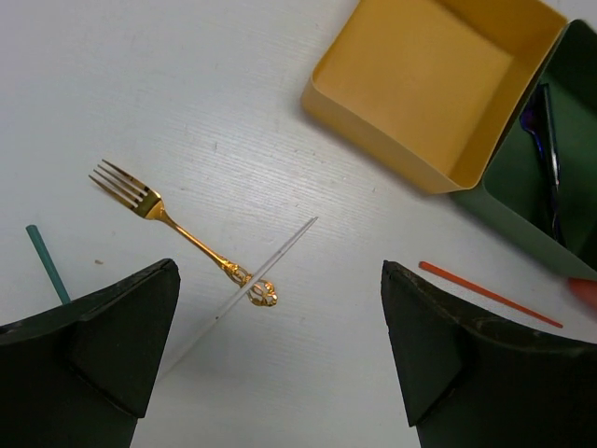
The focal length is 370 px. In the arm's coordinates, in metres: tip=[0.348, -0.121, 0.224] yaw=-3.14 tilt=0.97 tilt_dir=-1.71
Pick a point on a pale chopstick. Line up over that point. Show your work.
Pale chopstick: at (252, 280)
Spot straight below the gripper: (242, 260)
Gap right in the picture ≈ 0.010 m
Gap up in the picture ≈ -0.020 m
Picture right, in the arm's axes = (cos(yaw), sin(yaw)) = (cos(-3.14), sin(-3.14)) = (-1.000, -0.002)
Picture up, in the arm's axes = (-sin(yaw), cos(yaw)) = (0.002, -1.000)
Move = gap right * picture right + gap up * picture up = 0.010 * (-1.000, -0.002) + (-0.020) * (0.002, -1.000) = (-0.010, 0.020) m
Target = tip + move = (0.348, -0.121) + (-0.010, 0.020) = (0.338, -0.101) m
Length of the move = sqrt((-0.010)^2 + 0.020^2) = 0.022 m
Lined up already (within 0.02 m)? 0.022 >= 0.02, so no
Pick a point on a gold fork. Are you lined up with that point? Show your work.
Gold fork: at (182, 233)
Spot straight below the gripper: (242, 260)
Gap right in the picture ≈ -0.057 m
Gap up in the picture ≈ 0.024 m
Picture right, in the arm's axes = (cos(yaw), sin(yaw)) = (cos(-3.14), sin(-3.14)) = (-1.000, -0.002)
Picture up, in the arm's axes = (-sin(yaw), cos(yaw)) = (0.002, -1.000)
Move = gap right * picture right + gap up * picture up = -0.057 * (-1.000, -0.002) + 0.024 * (0.002, -1.000) = (0.057, -0.024) m
Target = tip + move = (0.348, -0.121) + (0.057, -0.024) = (0.405, -0.145) m
Length of the move = sqrt(0.057^2 + (-0.024)^2) = 0.062 m
Lined up (within 0.02 m)? 0.062 >= 0.02, so no
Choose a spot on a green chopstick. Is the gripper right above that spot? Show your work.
Green chopstick: at (47, 264)
Spot straight below the gripper: (242, 260)
Gap right in the picture ≈ -0.174 m
Gap up in the picture ≈ -0.005 m
Picture right, in the arm's axes = (cos(yaw), sin(yaw)) = (cos(-3.14), sin(-3.14)) = (-1.000, -0.002)
Picture up, in the arm's axes = (-sin(yaw), cos(yaw)) = (0.002, -1.000)
Move = gap right * picture right + gap up * picture up = -0.174 * (-1.000, -0.002) + (-0.005) * (0.002, -1.000) = (0.174, 0.005) m
Target = tip + move = (0.348, -0.121) + (0.174, 0.005) = (0.522, -0.116) m
Length of the move = sqrt(0.174^2 + 0.005^2) = 0.174 m
Lined up (within 0.02 m)? 0.174 >= 0.02, so no
